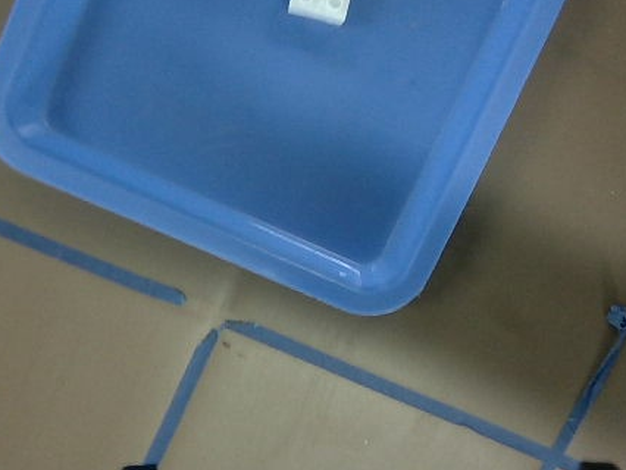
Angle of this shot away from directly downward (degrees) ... 11
